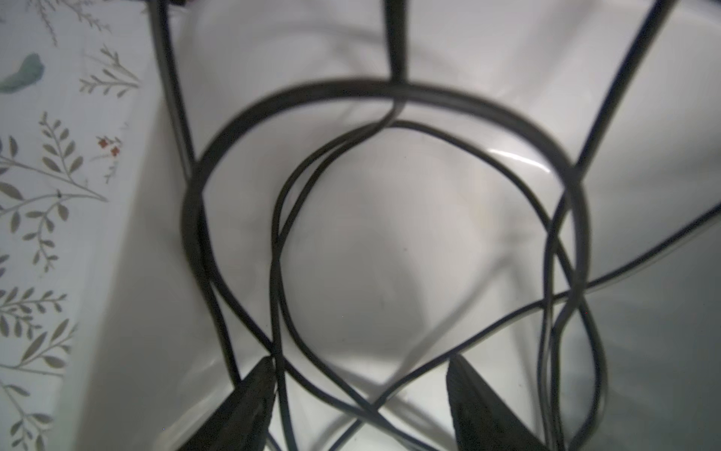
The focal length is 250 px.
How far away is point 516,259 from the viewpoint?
11.5 centimetres

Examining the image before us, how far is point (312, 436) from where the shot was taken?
0.365 ft

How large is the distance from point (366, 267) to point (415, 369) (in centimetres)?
4.8

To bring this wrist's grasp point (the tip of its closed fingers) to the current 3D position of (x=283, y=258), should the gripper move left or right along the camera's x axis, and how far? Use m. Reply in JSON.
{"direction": "left", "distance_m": 0.035}

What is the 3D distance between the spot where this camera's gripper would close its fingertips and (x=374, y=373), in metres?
0.023

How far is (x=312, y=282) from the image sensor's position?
116 mm

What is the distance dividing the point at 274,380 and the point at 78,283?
105mm

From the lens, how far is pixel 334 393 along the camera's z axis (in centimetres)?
11.3

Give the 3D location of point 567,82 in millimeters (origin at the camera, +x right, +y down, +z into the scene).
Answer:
(89, -58, 109)

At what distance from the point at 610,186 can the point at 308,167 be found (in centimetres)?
13.6

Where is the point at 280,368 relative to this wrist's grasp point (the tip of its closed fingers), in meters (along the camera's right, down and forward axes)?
(-0.035, 0.009, 0.019)

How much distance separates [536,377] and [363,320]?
0.267 feet

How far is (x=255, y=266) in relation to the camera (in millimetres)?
116

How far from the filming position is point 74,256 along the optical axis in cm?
11.7

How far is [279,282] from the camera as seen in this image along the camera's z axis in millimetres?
115

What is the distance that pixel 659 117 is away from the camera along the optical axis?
0.365 feet

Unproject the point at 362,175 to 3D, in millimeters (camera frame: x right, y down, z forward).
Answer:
(1, -22, 117)

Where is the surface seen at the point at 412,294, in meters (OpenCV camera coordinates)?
(0.024, 0.029, 0.115)

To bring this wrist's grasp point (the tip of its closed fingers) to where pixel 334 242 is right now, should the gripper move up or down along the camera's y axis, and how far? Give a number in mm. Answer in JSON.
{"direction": "up", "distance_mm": 44}

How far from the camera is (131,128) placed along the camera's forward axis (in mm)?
122

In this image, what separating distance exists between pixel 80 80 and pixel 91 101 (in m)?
0.012

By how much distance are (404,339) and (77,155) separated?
6.87 inches
